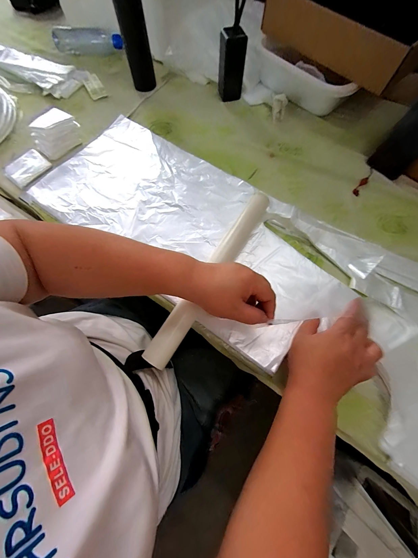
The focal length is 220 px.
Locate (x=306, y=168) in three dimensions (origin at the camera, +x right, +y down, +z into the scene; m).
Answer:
(0.232, -0.263, 0.529)

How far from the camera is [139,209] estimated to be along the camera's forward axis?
0.471 metres

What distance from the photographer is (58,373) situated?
203 mm

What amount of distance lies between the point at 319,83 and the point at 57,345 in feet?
2.256

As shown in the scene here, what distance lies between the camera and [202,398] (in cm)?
42.4

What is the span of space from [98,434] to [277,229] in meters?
0.434

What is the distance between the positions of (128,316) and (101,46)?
2.897 feet

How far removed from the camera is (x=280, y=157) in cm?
54.2

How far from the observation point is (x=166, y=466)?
0.328m

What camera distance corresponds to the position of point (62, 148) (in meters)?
0.532

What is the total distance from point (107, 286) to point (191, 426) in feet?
0.960

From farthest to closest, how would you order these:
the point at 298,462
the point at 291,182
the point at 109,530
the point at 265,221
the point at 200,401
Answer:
the point at 291,182 → the point at 265,221 → the point at 200,401 → the point at 298,462 → the point at 109,530

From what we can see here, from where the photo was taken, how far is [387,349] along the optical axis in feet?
1.082

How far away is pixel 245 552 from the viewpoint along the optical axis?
8.12 inches

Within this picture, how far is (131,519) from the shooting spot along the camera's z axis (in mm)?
181

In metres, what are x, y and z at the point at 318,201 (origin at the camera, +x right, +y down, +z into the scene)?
(0.245, -0.174, 0.498)

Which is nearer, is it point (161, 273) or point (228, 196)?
point (161, 273)

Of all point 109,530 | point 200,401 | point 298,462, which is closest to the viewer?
point 109,530

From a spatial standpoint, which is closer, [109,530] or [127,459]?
[109,530]

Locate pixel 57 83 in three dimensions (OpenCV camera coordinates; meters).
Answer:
(-0.418, -0.538, 0.614)

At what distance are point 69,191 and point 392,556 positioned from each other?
114.1 centimetres
